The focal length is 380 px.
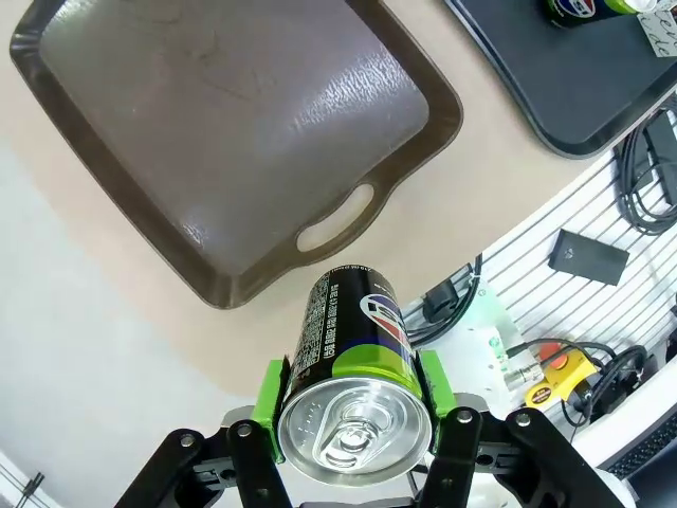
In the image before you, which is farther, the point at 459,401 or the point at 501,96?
the point at 501,96

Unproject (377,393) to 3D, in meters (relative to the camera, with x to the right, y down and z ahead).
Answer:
(0.012, 0.040, 0.108)

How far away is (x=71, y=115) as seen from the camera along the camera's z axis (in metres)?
0.295

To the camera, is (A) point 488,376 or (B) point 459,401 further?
(A) point 488,376

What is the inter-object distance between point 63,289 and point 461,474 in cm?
56.9

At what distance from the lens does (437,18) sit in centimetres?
27.2

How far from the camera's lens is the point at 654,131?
1.371 feet

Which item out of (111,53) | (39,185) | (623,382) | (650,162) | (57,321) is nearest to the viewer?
(111,53)

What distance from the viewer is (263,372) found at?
16.31 inches

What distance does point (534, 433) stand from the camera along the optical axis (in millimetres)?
88

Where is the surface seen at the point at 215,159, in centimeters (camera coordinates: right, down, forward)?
(-10.9, -8.8, 32.0)

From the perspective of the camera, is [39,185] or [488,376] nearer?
[39,185]

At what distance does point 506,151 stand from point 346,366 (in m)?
0.280

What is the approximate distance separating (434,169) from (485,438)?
0.869 ft

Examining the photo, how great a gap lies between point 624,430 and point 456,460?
828mm

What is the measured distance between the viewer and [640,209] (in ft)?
1.555

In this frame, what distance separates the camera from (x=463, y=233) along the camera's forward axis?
34.3cm

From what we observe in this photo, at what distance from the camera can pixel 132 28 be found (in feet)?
0.886

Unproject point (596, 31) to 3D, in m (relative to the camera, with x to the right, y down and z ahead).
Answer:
(0.249, -0.220, 0.261)

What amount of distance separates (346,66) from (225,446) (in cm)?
28.8

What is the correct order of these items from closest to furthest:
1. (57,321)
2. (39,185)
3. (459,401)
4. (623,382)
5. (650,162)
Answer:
(459,401), (39,185), (650,162), (57,321), (623,382)

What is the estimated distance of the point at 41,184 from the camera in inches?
13.02

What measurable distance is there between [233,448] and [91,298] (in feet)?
1.586
